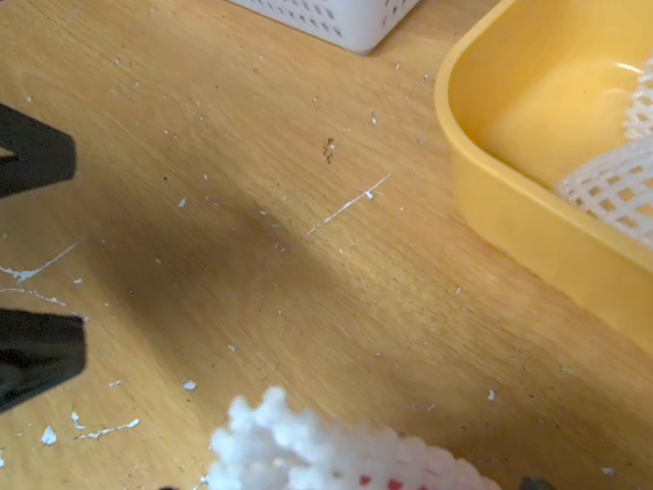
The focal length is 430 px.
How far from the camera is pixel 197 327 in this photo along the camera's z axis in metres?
0.219

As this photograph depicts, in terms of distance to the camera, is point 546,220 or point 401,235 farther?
point 401,235

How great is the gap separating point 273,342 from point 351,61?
0.634 ft

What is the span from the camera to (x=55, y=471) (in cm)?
19.6

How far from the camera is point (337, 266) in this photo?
0.724 ft

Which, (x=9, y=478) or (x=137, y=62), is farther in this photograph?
(x=137, y=62)

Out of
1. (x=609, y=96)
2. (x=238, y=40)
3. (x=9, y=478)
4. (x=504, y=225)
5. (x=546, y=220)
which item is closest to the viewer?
(x=546, y=220)

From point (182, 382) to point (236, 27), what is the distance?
0.267 m

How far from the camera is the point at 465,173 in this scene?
0.558 ft

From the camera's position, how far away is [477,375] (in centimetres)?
18.0

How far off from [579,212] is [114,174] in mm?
272

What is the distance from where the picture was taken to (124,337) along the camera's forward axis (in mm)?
225

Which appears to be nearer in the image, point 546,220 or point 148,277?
point 546,220

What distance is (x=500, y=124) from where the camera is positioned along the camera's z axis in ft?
0.788

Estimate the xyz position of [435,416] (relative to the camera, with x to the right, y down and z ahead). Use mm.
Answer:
(46, 67, 175)

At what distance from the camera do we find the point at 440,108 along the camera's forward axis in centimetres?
17.3

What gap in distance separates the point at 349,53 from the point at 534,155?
0.487ft

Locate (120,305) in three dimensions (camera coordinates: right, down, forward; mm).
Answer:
(-111, 31, 235)

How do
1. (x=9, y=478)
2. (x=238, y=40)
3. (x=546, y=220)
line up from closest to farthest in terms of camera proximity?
1. (x=546, y=220)
2. (x=9, y=478)
3. (x=238, y=40)

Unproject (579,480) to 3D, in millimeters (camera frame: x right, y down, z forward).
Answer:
(95, 83, 154)

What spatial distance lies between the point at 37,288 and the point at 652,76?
331mm

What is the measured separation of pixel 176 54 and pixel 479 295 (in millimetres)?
290

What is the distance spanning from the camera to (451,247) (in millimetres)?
214
